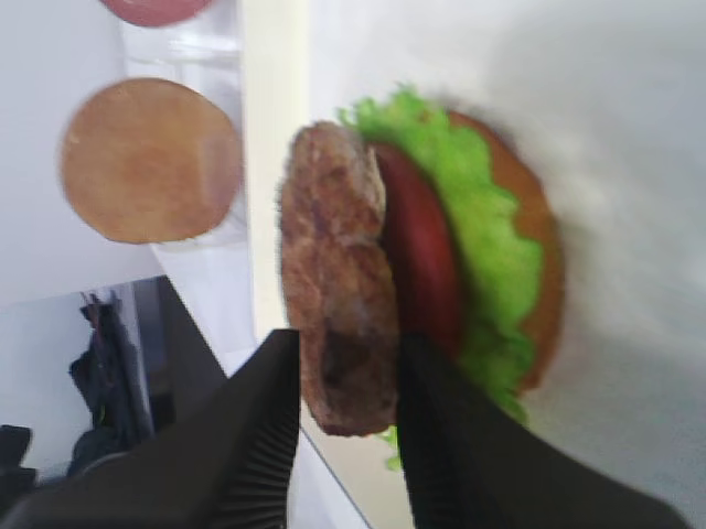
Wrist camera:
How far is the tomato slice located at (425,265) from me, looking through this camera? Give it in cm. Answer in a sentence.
In camera coordinates, the tomato slice located at (425,265) has a depth of 12.7 cm.
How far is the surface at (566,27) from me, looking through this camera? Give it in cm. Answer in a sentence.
In camera coordinates, the surface at (566,27) has a depth of 11.9 cm.
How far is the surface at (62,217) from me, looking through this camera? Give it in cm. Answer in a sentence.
In camera coordinates, the surface at (62,217) has a depth of 70.0 cm.
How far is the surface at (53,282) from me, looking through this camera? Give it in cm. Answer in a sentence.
In camera coordinates, the surface at (53,282) has a depth of 71.5 cm.
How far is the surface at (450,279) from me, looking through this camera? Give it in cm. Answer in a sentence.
In camera coordinates, the surface at (450,279) has a depth of 12.6 cm.
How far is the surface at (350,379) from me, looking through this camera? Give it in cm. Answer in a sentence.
In camera coordinates, the surface at (350,379) has a depth of 12.0 cm.
